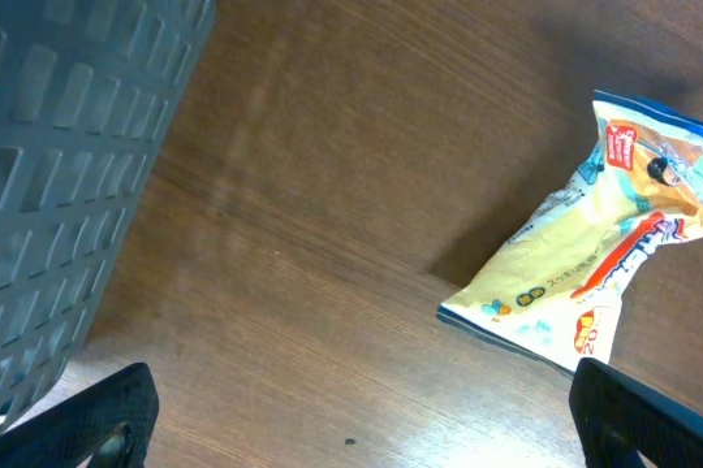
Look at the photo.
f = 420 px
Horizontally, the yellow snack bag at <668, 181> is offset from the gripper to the right.
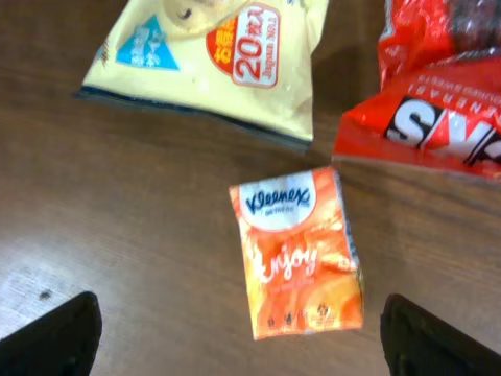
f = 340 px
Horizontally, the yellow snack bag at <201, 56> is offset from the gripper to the left.
